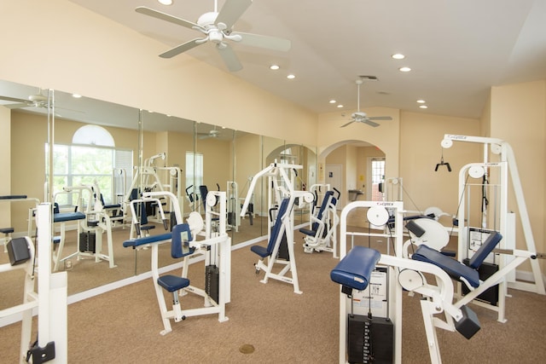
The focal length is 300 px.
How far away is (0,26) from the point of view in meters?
2.52

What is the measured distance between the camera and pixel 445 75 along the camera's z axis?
3.98 metres

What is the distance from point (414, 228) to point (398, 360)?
1.14m

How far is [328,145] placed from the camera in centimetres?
779

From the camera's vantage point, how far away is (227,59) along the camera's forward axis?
271 cm

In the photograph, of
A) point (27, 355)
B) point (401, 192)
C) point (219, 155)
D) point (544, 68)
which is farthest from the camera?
point (401, 192)

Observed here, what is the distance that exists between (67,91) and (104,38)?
0.75 meters

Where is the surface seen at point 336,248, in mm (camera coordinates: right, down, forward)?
(1130, 1183, 5266)

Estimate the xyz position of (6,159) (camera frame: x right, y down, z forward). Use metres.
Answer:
(-2.37, -0.20, 2.63)

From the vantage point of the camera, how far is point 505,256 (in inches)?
123

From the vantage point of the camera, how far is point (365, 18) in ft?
9.22

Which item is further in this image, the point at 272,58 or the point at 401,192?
the point at 401,192

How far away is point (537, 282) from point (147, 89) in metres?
5.16

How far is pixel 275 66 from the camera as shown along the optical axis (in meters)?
4.53

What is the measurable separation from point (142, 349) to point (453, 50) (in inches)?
160

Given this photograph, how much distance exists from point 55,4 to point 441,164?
5.60m

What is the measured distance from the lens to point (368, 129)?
23.2ft

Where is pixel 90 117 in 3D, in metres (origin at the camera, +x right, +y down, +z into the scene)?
(-1.96, -0.70, 3.19)

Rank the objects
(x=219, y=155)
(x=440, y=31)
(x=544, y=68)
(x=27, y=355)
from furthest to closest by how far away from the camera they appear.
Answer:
1. (x=219, y=155)
2. (x=544, y=68)
3. (x=440, y=31)
4. (x=27, y=355)

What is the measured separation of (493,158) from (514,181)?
1.39 m

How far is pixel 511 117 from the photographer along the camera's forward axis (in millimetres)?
3953

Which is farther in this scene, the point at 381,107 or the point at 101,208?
the point at 381,107

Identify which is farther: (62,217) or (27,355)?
(62,217)
